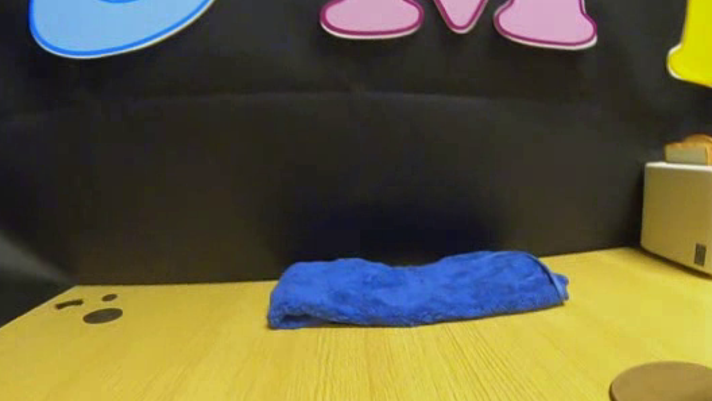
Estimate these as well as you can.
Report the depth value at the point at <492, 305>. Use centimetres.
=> Approx. 43.2 centimeters.
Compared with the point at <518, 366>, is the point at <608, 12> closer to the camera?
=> No.
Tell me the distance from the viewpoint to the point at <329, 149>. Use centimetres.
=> Approx. 58.3 centimeters.
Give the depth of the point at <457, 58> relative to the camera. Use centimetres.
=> Approx. 55.7 centimeters.
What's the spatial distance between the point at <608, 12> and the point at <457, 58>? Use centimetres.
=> Approx. 27.9 centimeters.
